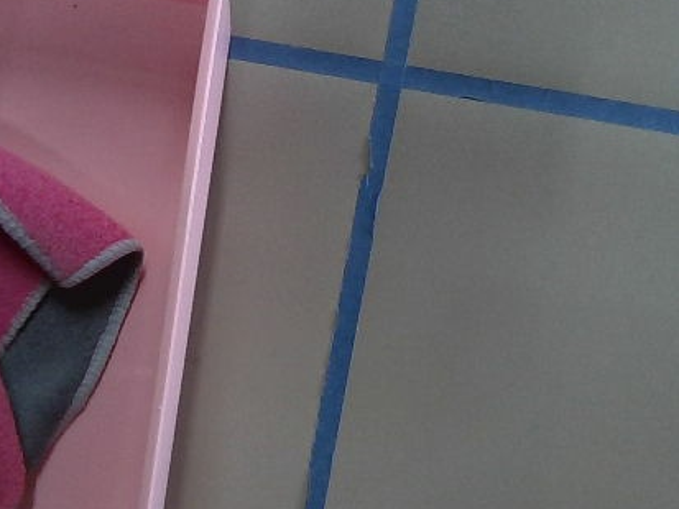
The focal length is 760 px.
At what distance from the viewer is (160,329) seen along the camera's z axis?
0.334 m

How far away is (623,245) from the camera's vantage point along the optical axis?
0.346m

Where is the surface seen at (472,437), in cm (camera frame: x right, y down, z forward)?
(5.9, 8.2, 34.5)

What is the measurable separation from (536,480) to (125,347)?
7.57 inches

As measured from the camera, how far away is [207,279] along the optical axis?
336 mm

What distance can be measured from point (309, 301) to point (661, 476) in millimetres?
174

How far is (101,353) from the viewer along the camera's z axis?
0.327 metres

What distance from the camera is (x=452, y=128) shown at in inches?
13.38

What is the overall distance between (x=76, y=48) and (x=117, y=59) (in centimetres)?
1.9

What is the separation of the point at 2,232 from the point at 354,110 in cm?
16.0

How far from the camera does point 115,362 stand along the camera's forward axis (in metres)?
0.333

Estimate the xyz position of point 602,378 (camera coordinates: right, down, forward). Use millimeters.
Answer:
(116, 55, 347)

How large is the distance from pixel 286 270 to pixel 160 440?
0.112 meters

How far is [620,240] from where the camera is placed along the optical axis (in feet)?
1.134

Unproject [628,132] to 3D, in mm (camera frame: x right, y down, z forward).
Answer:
(126, -54, 344)

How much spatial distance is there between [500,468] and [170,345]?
0.179 metres

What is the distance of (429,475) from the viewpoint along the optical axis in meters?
0.344

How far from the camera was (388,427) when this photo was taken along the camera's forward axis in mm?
343
